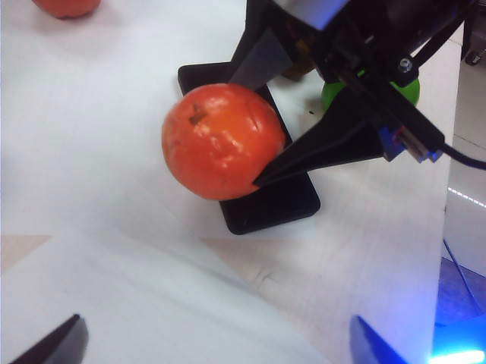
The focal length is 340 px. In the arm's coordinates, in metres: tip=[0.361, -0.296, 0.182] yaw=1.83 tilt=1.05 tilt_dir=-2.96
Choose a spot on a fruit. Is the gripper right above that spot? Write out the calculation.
Fruit: pixel (222, 142)
Going straight down, the gripper lands at: (200, 360)
Error right in the picture ~ 0.000 m
Error up in the picture ~ 0.102 m
Picture right, in the arm's axes = (cos(yaw), sin(yaw)) = (cos(1.83), sin(1.83)) = (-0.256, 0.967)
Picture up, in the arm's axes = (-sin(yaw), cos(yaw)) = (-0.967, -0.256)
Move = error right * picture right + error up * picture up = 0.000 * (-0.256, 0.967) + 0.102 * (-0.967, -0.256) = (-0.099, -0.026) m
Goal = tip + move = (0.361, -0.296) + (-0.099, -0.026) = (0.262, -0.322) m
Length of the move = sqrt((-0.099)**2 + (-0.026)**2) = 0.102 m
Lined up (within 0.02 m)? 0.102 >= 0.02, so no
